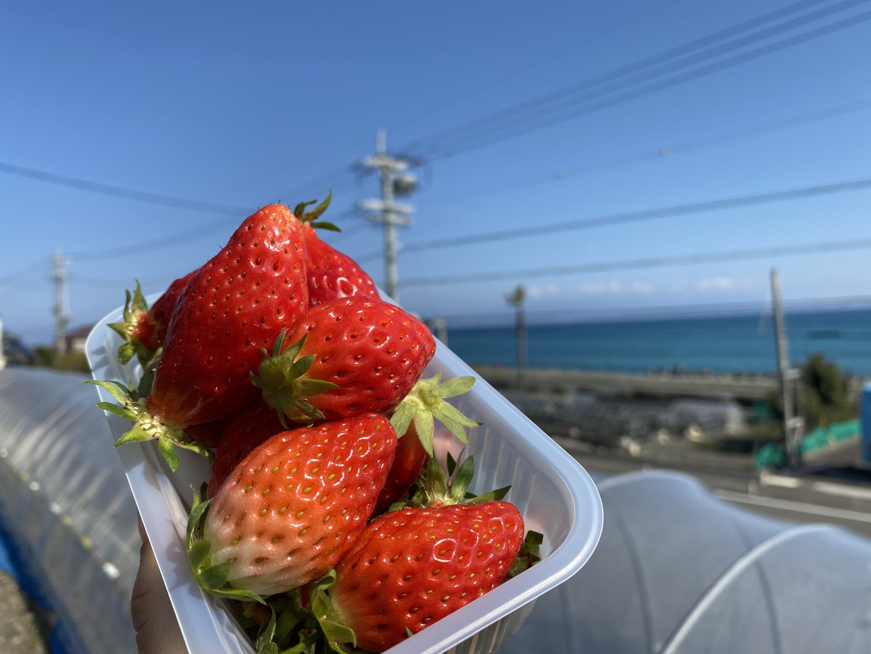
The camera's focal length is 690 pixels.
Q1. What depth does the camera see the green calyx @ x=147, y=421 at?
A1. ~5.9in

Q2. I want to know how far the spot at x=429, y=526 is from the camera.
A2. ~5.4in

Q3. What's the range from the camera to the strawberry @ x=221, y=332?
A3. ~5.8in

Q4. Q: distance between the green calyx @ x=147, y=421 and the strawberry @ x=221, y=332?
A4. ~1.0in

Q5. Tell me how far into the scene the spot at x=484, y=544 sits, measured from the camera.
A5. ~5.3in

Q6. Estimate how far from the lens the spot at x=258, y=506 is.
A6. ~4.9in

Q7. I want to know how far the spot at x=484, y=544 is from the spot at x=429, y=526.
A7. ~0.5in

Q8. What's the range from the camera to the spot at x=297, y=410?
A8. ~5.4in

